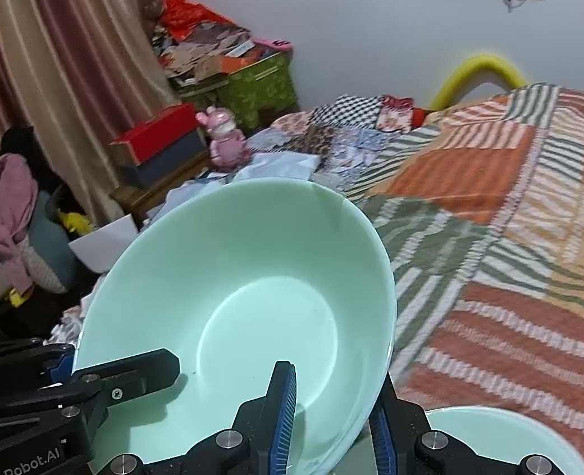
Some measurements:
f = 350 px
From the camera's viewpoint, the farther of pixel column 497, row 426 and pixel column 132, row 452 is pixel column 497, row 426.
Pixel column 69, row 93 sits 1.237 meters from the camera.
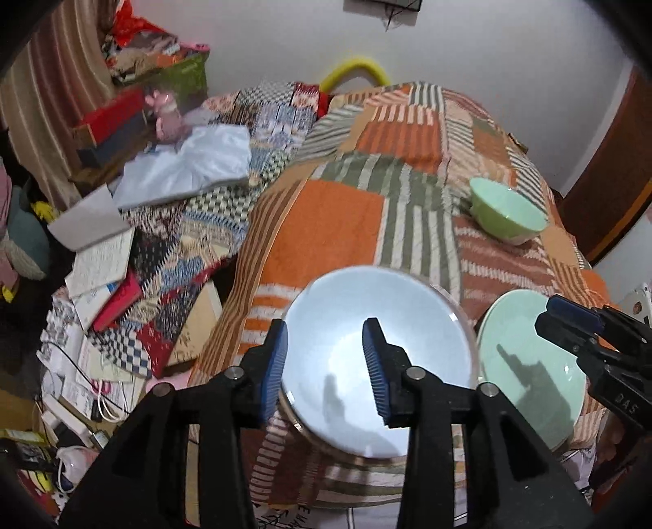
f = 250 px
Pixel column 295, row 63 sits 1.161 meters from the camera.
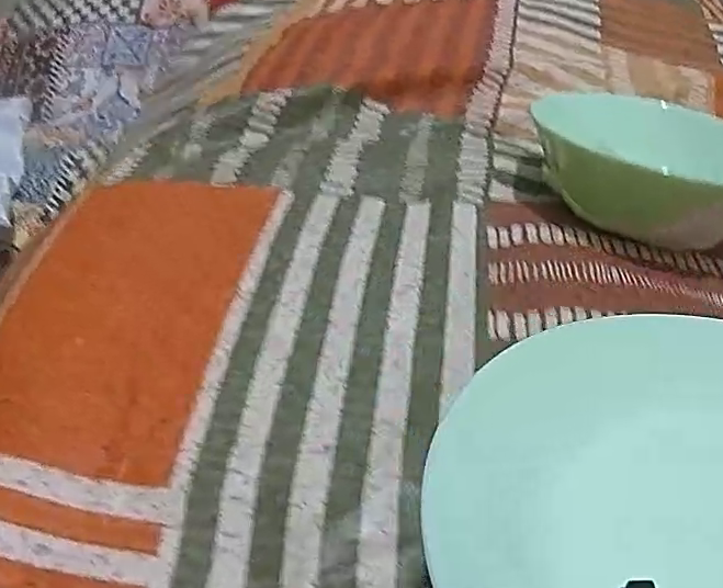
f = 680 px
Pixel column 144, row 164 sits 0.386 meters from the camera.
